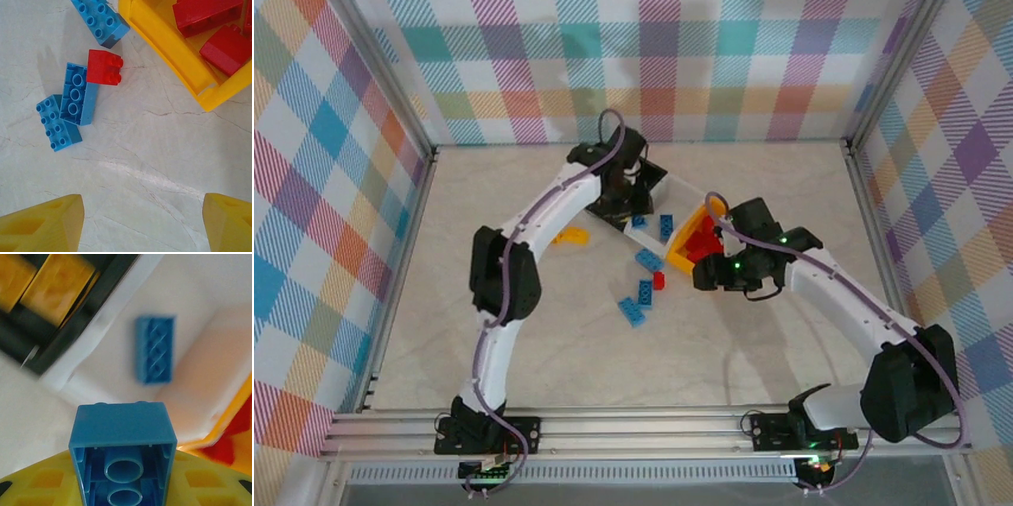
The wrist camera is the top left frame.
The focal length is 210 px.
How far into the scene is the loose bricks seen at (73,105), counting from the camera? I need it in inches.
9.1 inches

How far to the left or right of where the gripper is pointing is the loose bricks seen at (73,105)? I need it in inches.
3.0 inches left

